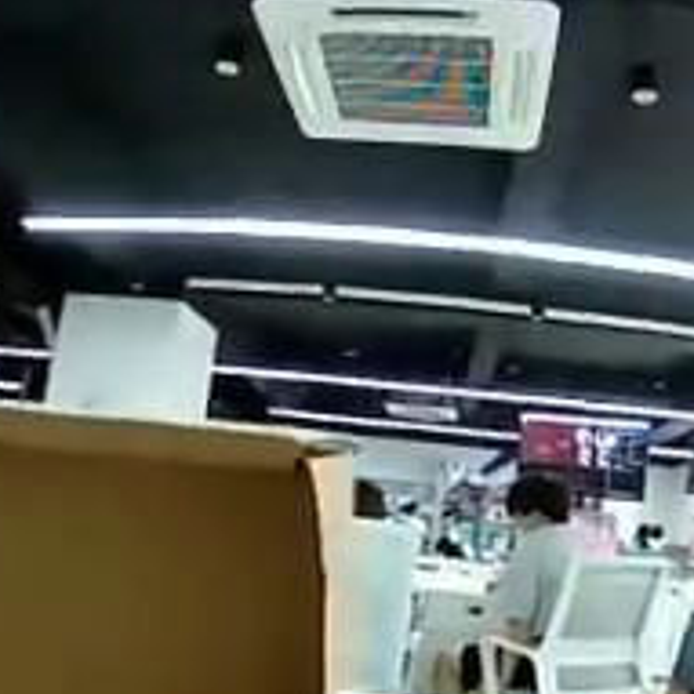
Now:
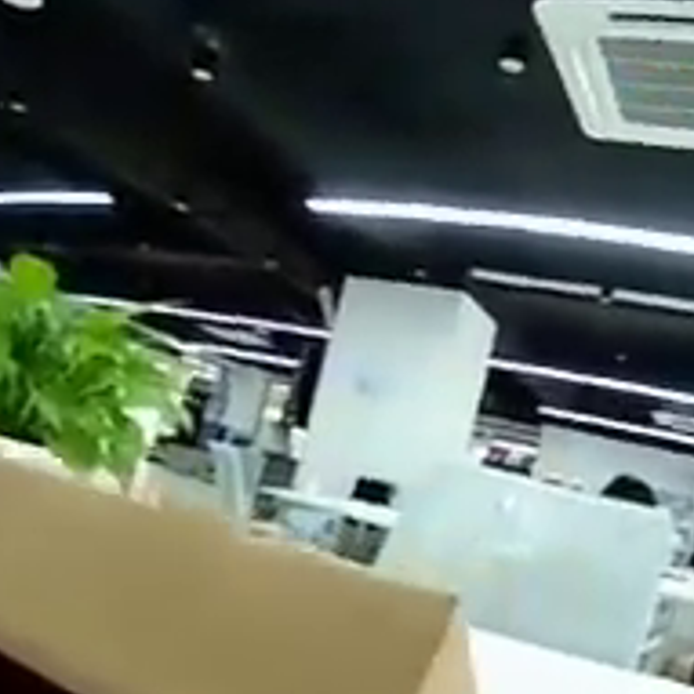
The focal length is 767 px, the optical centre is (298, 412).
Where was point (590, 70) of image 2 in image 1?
[309, 69]
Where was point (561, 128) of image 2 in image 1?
[281, 130]
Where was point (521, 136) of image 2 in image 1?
[241, 139]
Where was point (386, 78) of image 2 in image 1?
[101, 88]
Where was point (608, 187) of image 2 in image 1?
[330, 185]
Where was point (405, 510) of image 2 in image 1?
hidden
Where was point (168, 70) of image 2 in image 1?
out of view
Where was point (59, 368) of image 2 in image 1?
out of view
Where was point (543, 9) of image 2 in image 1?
[262, 8]
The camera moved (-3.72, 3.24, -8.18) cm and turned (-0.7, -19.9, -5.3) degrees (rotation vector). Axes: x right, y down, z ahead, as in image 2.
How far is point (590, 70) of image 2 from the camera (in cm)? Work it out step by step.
In image 1: (309, 69)
Lens distortion: too large to triangulate
Depth by eye: about 239.9 cm
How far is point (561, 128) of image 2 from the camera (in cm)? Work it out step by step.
In image 1: (281, 130)
Lens distortion: too large to triangulate
Depth by eye: about 318.2 cm
